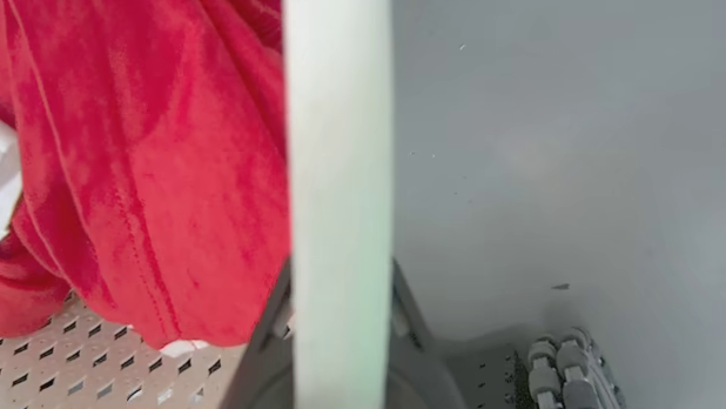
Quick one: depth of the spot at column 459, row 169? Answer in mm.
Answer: 446
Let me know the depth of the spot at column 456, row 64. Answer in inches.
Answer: 16.5
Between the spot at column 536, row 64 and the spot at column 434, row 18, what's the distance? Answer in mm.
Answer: 77
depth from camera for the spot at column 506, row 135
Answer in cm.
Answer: 43.0
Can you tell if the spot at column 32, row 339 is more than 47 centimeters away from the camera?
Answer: no
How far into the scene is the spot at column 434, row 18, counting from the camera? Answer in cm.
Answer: 41.1
